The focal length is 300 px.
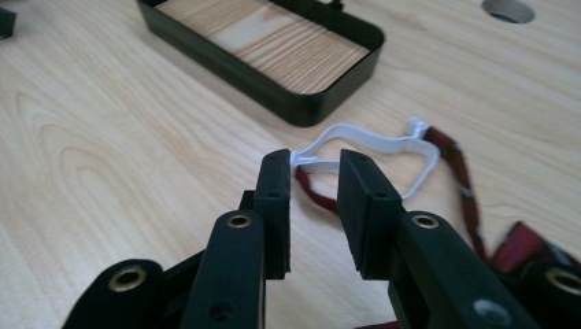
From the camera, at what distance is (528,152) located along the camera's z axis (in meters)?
0.20

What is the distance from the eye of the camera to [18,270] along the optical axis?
149 millimetres

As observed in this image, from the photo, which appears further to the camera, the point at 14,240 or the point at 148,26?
the point at 148,26

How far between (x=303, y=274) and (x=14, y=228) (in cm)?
15.9

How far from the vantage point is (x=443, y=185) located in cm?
18.0

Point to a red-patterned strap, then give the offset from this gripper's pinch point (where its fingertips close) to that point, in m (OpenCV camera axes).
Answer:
(462, 180), offset (0.096, 0.003, 0.067)

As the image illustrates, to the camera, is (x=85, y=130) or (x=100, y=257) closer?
(x=100, y=257)

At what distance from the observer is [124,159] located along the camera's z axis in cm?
18.7

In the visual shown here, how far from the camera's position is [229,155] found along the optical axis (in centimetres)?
19.0

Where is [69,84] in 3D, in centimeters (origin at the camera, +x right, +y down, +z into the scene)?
(-16.9, -6.1, 22.6)

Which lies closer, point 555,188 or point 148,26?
point 555,188

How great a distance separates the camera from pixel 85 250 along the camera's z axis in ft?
0.51

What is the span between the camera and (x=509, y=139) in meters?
0.20

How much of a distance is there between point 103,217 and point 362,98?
0.18m

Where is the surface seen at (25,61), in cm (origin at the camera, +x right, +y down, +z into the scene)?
(-21.6, -8.4, 24.2)

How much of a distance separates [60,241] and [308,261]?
0.13m

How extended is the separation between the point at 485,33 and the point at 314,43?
162 mm

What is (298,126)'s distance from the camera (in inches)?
8.04
